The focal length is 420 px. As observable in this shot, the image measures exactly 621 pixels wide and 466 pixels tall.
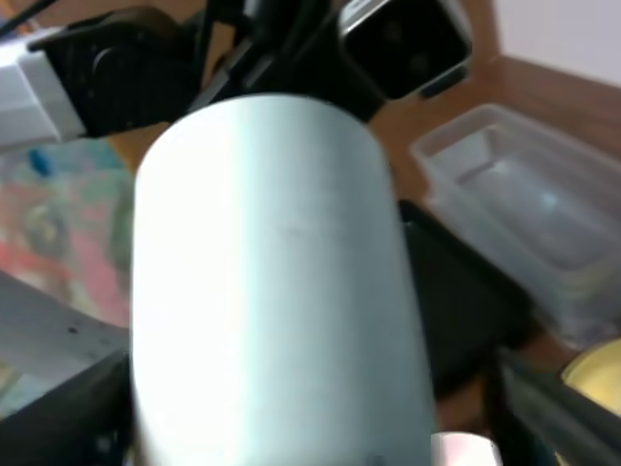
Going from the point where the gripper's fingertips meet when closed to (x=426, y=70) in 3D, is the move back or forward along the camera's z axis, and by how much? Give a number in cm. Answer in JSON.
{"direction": "forward", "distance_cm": 8.0}

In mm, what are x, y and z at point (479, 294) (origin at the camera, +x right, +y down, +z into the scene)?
(193, 70, 484)

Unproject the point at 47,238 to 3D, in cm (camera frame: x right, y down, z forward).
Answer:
(-54.8, 1.2, 85.7)

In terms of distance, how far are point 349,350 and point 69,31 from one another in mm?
231

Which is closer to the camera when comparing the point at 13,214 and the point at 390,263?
the point at 390,263

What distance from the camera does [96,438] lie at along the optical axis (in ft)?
0.27

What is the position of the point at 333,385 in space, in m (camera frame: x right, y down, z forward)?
(0.004, 0.026, 0.071)

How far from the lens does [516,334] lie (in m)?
0.42

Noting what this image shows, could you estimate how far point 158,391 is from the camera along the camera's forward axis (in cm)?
7.6

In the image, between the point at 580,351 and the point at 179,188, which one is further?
the point at 580,351

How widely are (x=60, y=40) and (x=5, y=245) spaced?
31.47 inches

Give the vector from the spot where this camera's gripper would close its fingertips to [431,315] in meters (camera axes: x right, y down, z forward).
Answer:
(0.142, 0.061, 0.396)

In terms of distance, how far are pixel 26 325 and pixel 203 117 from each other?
1.122ft

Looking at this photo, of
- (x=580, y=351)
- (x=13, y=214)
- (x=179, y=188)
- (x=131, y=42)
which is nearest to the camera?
(x=179, y=188)

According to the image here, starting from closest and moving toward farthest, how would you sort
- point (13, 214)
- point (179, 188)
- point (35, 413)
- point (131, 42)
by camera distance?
1. point (35, 413)
2. point (179, 188)
3. point (131, 42)
4. point (13, 214)

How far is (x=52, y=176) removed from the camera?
853 millimetres

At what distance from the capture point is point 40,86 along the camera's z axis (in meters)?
0.22

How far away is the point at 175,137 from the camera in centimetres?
9.3

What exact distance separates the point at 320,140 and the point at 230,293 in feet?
0.13

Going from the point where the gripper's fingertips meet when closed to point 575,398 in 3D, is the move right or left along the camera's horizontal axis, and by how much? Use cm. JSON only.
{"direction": "right", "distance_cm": 4.6}

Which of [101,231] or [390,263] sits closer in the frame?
[390,263]

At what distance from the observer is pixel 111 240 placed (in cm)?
89.9

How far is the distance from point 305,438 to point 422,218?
1.763 ft

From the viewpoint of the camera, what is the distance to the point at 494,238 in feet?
1.50

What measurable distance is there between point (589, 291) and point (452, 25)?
31.3 cm

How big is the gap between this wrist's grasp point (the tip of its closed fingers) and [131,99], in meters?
0.20

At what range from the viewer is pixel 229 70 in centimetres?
17.2
